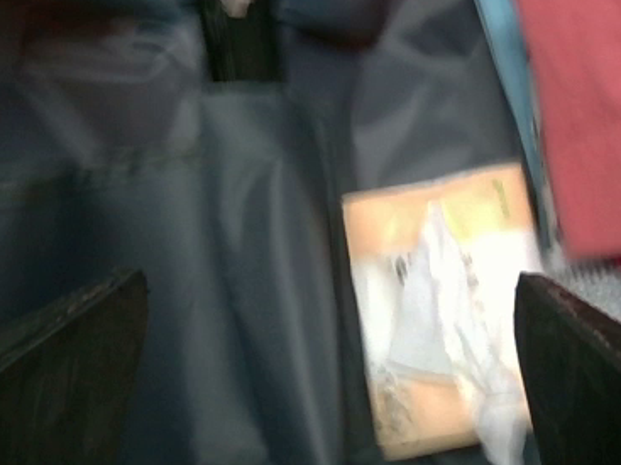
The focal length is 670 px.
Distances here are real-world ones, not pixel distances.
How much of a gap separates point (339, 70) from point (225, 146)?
4.65 inches

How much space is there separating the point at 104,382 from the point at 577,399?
3.34 inches

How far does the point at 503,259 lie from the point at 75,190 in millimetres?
215

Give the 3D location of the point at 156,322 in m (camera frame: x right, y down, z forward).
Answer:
(-0.079, 0.046, 0.351)

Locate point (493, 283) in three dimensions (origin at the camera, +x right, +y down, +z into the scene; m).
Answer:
(0.087, 0.024, 0.311)

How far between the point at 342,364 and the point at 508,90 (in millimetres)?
177

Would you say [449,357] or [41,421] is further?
[449,357]

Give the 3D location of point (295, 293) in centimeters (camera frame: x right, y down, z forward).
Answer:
(-0.7, 3.0, 33.1)

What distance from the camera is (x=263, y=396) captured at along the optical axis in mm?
335

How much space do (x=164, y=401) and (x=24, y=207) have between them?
0.12 meters

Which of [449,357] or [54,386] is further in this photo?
[449,357]

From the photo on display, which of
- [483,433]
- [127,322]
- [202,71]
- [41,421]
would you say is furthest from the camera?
[202,71]

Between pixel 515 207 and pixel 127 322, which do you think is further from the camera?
pixel 515 207

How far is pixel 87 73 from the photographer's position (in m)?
0.37

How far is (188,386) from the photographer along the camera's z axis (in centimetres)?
34.9

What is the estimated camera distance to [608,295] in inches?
12.11

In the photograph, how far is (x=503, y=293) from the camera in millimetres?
308

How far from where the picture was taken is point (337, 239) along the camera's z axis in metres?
0.35

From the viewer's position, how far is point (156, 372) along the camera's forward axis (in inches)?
13.75

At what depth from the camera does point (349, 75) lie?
437mm

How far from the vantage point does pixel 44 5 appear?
344 millimetres

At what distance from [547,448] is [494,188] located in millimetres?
219

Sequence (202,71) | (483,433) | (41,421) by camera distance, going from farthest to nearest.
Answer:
1. (202,71)
2. (483,433)
3. (41,421)
